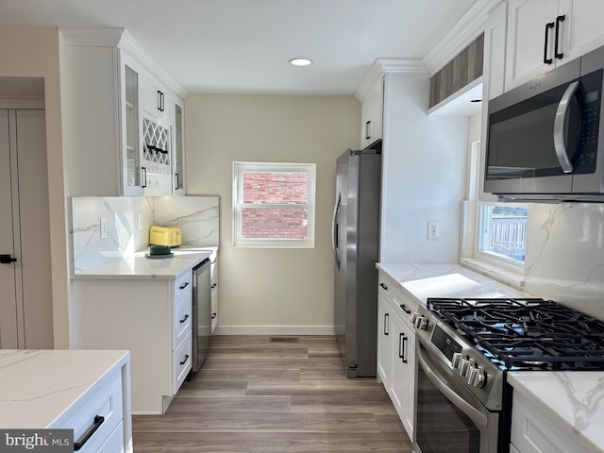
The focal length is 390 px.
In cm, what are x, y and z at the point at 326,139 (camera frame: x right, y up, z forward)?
(24, 88, 397)

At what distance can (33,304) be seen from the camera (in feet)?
9.07

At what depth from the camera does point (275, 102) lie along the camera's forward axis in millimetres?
3930

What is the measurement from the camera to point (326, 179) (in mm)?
3998

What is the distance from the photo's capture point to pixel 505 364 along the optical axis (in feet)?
3.85

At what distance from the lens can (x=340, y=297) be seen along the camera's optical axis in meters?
3.45

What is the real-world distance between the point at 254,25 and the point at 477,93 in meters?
1.37

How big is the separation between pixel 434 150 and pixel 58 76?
2557 millimetres

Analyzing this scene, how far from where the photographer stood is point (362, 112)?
3.88 m

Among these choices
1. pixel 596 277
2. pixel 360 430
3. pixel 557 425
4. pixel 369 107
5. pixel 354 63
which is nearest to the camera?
pixel 557 425

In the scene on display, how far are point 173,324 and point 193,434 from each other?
670 mm

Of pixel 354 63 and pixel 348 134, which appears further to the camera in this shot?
pixel 348 134

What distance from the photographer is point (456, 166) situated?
2953mm

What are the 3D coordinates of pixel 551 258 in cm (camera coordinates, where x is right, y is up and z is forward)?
(122, -15, 192)

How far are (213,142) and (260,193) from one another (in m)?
0.69

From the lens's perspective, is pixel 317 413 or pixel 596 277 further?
pixel 317 413

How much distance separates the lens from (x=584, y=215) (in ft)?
5.64

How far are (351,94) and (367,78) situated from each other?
0.60 metres

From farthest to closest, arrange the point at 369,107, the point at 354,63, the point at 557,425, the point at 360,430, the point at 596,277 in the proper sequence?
the point at 369,107, the point at 354,63, the point at 360,430, the point at 596,277, the point at 557,425

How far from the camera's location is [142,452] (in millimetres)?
2193

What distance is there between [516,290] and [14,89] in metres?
3.33

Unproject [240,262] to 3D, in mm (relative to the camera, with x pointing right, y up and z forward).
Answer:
(-632, -372, 4023)
